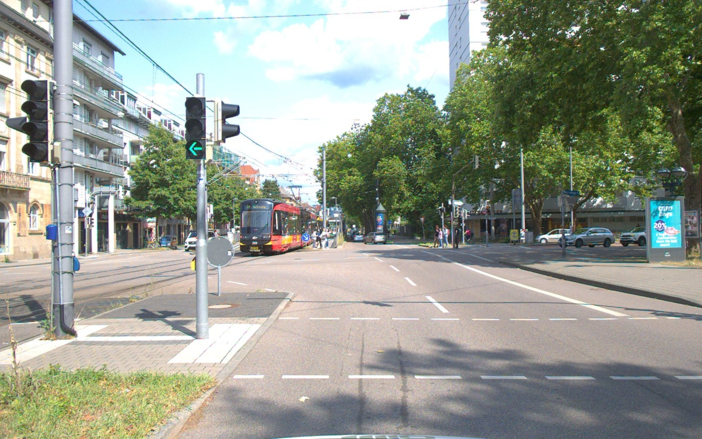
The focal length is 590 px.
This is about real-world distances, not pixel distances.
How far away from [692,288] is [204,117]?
11.9 m

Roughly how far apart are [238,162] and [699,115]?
110 ft

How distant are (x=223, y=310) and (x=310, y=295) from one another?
315 centimetres

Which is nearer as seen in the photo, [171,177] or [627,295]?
[627,295]

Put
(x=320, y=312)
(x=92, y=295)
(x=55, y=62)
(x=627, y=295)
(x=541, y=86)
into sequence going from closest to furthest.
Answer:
(x=55, y=62)
(x=320, y=312)
(x=627, y=295)
(x=92, y=295)
(x=541, y=86)

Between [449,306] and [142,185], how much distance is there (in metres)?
60.6

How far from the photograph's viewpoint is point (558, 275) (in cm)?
2021

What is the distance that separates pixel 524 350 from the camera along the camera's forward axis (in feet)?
24.9

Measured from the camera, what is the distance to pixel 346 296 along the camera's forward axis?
1367cm

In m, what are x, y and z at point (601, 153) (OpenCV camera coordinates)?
(24.34, -5.88, 58.69)

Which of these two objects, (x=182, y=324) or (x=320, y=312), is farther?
(x=320, y=312)

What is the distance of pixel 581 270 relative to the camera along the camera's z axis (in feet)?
68.3

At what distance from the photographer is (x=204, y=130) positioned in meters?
7.92

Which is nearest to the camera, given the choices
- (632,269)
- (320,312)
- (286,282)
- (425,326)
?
(425,326)

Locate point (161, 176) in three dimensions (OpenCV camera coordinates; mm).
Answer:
(-21768, -4198, 65841)

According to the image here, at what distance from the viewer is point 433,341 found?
8.02 m

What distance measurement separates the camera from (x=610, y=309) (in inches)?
448

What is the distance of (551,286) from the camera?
53.4 ft

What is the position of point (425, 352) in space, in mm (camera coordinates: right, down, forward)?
(840, 1597, 7268)

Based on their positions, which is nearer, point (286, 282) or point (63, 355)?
point (63, 355)

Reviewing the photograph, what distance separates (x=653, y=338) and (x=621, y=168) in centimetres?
6313

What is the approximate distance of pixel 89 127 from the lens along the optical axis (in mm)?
50856

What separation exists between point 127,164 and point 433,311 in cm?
6767
